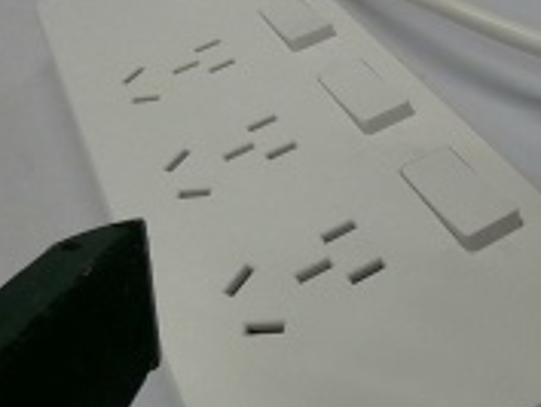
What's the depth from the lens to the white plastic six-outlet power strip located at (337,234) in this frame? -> Looks like 141 millimetres.
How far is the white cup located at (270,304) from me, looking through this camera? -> I don't see the white cup anywhere in the frame.
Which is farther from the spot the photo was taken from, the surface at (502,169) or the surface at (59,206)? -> The surface at (59,206), by depth.
